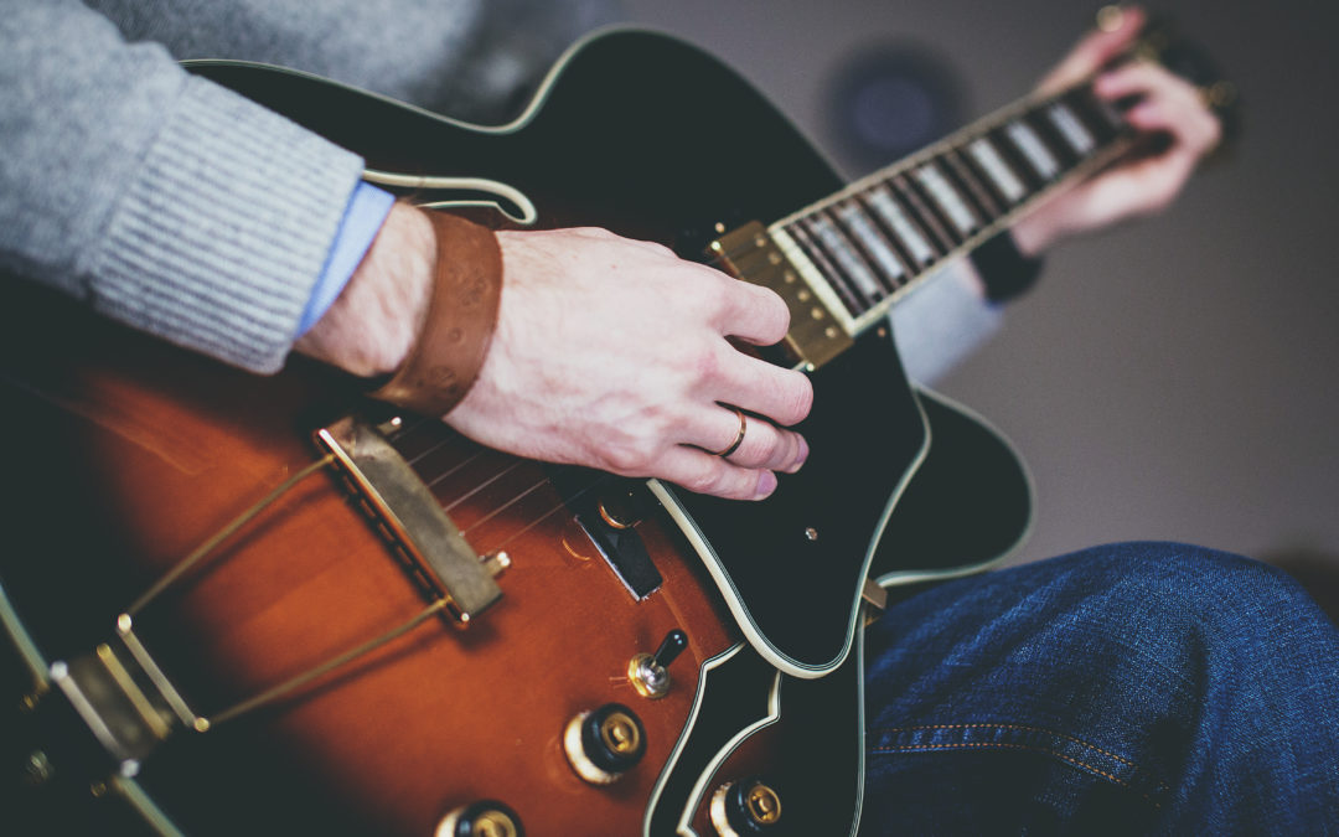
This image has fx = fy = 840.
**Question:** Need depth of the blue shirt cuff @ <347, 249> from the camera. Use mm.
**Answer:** Around 288 mm.

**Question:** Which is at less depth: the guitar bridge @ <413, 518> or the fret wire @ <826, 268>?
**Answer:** The guitar bridge.

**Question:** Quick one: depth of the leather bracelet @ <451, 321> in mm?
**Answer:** I'd say 292 mm.

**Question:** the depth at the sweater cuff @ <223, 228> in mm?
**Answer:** 267 mm or so.

